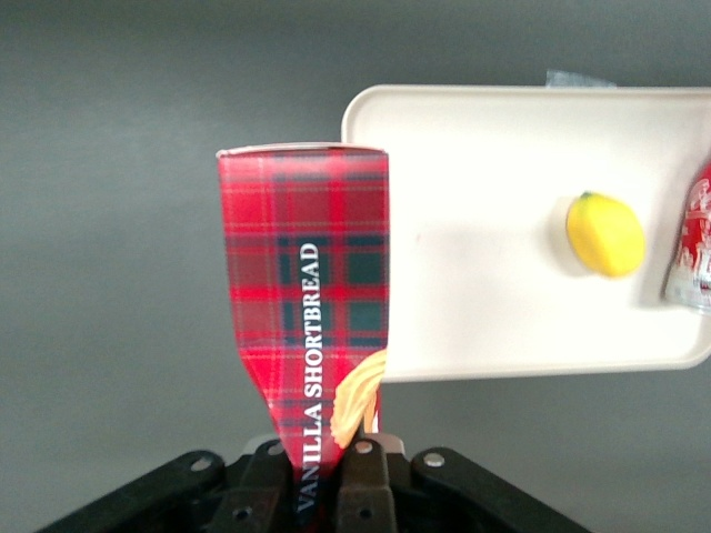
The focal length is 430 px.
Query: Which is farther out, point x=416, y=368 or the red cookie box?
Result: Point x=416, y=368 is further.
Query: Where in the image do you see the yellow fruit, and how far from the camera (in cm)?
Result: x=604, y=233, 36.3 centimeters
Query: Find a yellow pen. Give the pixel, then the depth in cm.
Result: I can't spot any yellow pen.
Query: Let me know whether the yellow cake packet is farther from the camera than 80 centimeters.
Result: I can't spot any yellow cake packet.
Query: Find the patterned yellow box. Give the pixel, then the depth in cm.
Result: There isn't a patterned yellow box in this view.
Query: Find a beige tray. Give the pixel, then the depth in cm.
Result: x=478, y=222, 39.6 centimeters
